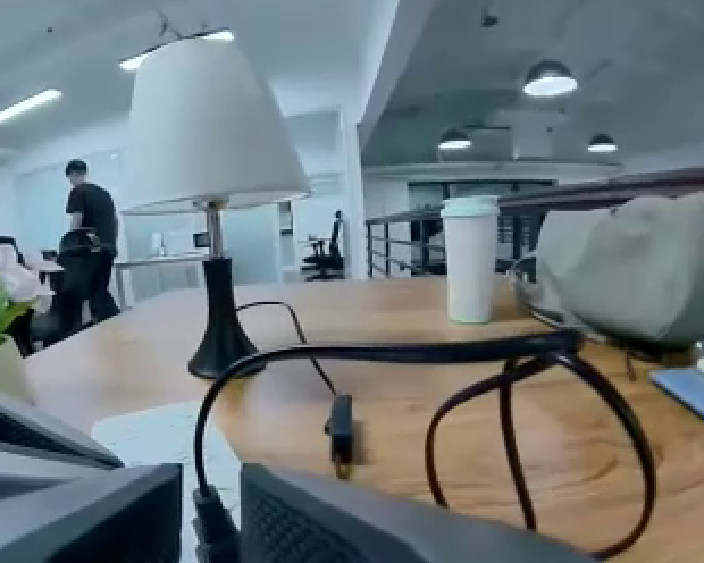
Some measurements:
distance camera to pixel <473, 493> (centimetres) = 20.6
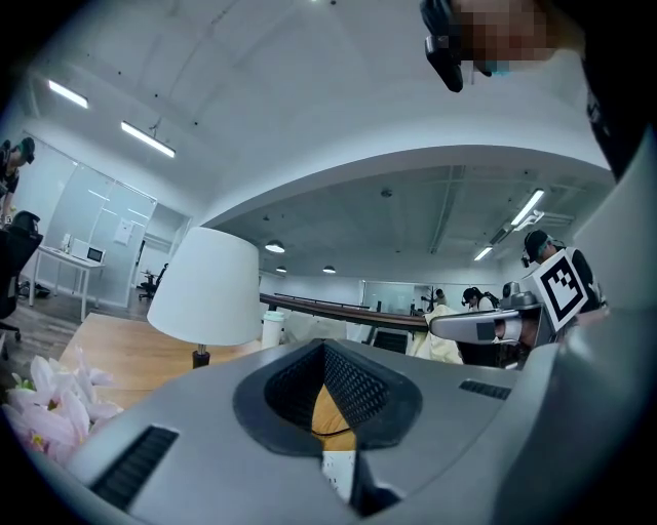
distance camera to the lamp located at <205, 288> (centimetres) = 18.0
